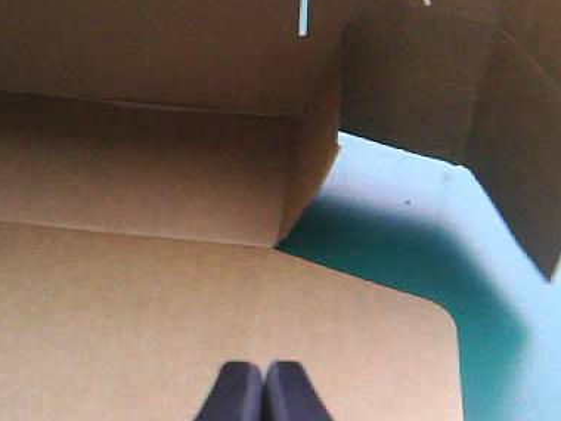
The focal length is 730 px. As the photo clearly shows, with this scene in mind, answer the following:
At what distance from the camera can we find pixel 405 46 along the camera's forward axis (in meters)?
0.376

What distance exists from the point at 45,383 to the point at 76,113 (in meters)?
0.180

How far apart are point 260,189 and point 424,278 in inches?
4.08

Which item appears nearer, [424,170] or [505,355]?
[505,355]

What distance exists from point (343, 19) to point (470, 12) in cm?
6.1

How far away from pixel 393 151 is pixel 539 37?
162mm

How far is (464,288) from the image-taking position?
1.250 ft

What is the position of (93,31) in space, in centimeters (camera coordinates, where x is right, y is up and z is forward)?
(-10.1, 9.7, 39.3)

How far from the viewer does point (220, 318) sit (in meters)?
0.357

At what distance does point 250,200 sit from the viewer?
413 millimetres

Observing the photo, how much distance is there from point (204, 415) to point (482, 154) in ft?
1.111

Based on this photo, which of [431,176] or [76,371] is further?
[431,176]

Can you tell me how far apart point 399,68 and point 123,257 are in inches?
6.98

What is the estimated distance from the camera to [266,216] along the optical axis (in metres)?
0.408

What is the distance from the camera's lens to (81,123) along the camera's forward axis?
43.6 centimetres

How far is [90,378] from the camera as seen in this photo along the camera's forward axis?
326 mm

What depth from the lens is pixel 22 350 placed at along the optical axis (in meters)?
0.336

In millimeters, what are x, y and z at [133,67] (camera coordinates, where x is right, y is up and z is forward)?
(-84, 82, 414)

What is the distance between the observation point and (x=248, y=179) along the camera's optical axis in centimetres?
42.0

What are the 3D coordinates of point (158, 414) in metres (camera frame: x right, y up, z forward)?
(-0.053, -0.088, 0.313)
